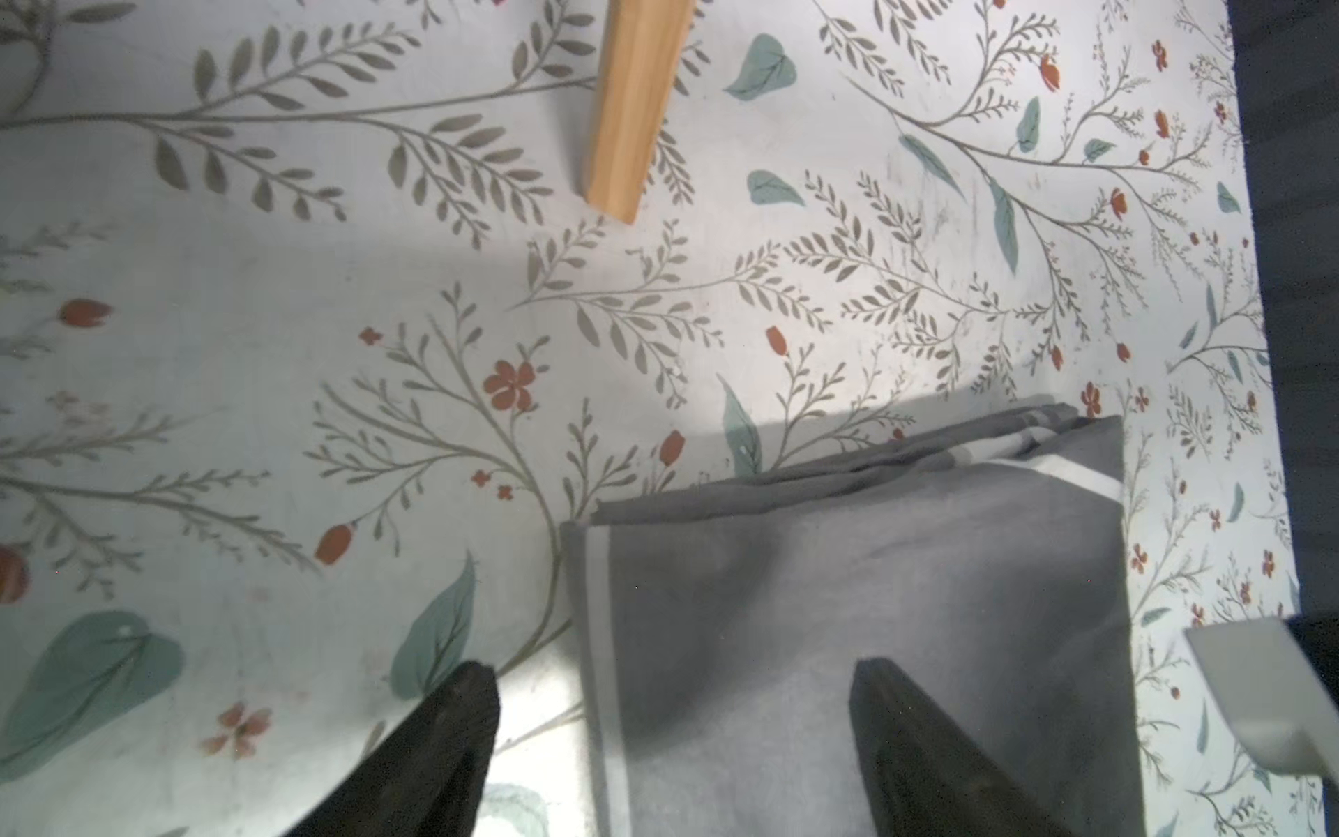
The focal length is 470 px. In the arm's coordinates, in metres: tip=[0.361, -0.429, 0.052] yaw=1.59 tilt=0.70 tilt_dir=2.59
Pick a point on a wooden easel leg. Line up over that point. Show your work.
Wooden easel leg: at (636, 108)
Going straight down, the gripper lands at: (622, 637)
Offset right in the image: about -0.007 m, after correcting for the viewing angle (in raw pixels, the point is right of the landing spot)
Offset up in the image: about 0.116 m
Image right, in the arm's axes = (cos(yaw), sin(yaw)) = (cos(1.59), sin(1.59)) = (-0.019, 1.000)
Image up, in the arm's axes = (-sin(yaw), cos(yaw)) = (-1.000, -0.019)
Move = offset right * image right + offset up * image up = -0.007 * (-0.019, 1.000) + 0.116 * (-1.000, -0.019) = (-0.116, -0.009) m
Target = tip + move = (0.361, -0.429) + (-0.116, -0.009) = (0.245, -0.438) m
Length of the move = sqrt((-0.116)^2 + (-0.009)^2) = 0.116 m
Lined up to begin with (within 0.02 m)? 0.116 >= 0.02, so no
